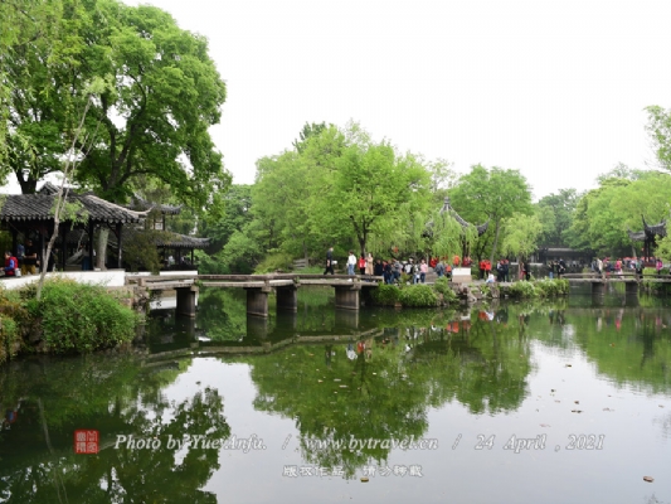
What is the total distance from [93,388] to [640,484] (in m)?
9.08

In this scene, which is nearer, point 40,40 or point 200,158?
point 40,40

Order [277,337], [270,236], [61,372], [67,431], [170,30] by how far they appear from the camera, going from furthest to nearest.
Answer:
[270,236], [170,30], [277,337], [61,372], [67,431]

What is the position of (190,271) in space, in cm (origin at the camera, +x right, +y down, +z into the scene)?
(-823, 111, 3001)

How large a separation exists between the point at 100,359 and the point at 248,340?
442 cm

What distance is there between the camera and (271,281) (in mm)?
20563

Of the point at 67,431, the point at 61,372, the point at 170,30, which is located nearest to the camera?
the point at 67,431

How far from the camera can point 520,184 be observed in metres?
40.3

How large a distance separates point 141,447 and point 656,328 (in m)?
18.1

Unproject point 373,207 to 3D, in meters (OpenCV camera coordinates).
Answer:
(1.85, -2.18, 25.44)

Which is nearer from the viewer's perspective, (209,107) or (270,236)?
(209,107)

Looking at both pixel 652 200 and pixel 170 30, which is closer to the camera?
pixel 170 30

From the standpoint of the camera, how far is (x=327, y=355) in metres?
13.3

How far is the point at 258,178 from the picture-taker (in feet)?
147

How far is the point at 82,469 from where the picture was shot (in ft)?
21.7

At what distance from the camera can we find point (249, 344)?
15.1 meters

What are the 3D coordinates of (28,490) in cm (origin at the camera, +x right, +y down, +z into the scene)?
(-351, 273, 608)

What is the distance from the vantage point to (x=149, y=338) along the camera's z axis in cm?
1584

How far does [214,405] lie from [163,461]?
2.45 meters

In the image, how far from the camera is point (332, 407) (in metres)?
8.80

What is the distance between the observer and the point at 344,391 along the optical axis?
32.3ft

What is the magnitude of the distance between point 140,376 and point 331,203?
16900mm

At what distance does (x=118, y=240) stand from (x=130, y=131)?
471cm
